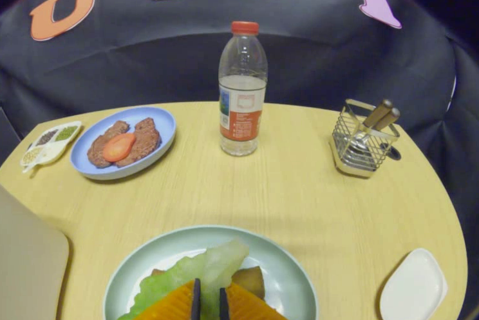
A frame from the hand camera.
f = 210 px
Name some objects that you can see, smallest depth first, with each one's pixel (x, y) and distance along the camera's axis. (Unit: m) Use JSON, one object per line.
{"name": "clear plastic bottle", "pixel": [243, 68], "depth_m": 0.202}
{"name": "metal wire basket", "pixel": [358, 150], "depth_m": 0.246}
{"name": "orange tomato slice", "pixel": [118, 147], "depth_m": 0.314}
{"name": "brown meat patty", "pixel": [94, 153], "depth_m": 0.323}
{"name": "brown meat patty", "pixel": [148, 139], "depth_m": 0.338}
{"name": "white small dish", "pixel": [50, 151], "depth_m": 0.343}
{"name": "blue plate", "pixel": [165, 124], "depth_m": 0.368}

